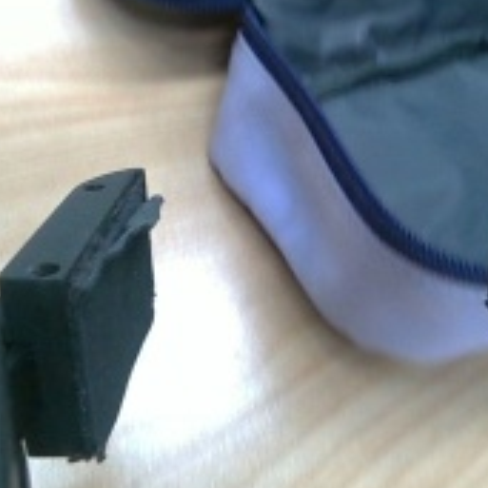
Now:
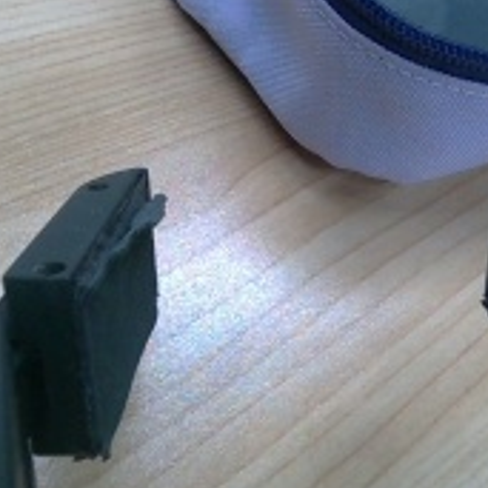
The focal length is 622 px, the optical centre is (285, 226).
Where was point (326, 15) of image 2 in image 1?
[360, 227]
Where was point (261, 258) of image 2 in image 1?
[292, 431]
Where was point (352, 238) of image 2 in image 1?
[375, 409]
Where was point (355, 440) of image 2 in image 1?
out of view
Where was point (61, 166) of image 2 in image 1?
hidden
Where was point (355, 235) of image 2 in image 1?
[377, 406]
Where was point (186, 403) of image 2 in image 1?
out of view
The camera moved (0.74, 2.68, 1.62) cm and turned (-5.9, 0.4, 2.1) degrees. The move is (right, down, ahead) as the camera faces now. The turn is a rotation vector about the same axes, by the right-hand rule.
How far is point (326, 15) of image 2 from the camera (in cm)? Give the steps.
In image 1: (360, 227)
Lens distortion: small
Without the rotation = (360, 227) rotated by (5.9, -0.4, -2.1) degrees = (355, 160)
Disparity in y = 160 - 15 = 145 px
Pixels from centre = 160 - 226 = -66 px
Depth = (focal length × move down - pixels from centre × move ahead) / disparity = (622 × 2.68 - (-66) × 1.62) / 145 = (1666.96 - (-106.92)) / 145 = 1773.88 / 145 = 12.2 cm
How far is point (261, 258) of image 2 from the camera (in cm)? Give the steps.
In image 1: (292, 431)
Lens distortion: small
Without the rotation = (292, 431) rotated by (5.9, -0.4, -2.1) degrees = (294, 362)
Disparity in y = 362 - 258 = 104 px
Pixels from centre = 362 - 226 = 136 px
Depth = (focal length × move down - pixels from centre × move ahead) / disparity = (622 × 2.68 - 136 × 1.62) / 104 = (1666.96 - 220.32) / 104 = 1446.64 / 104 = 13.9 cm
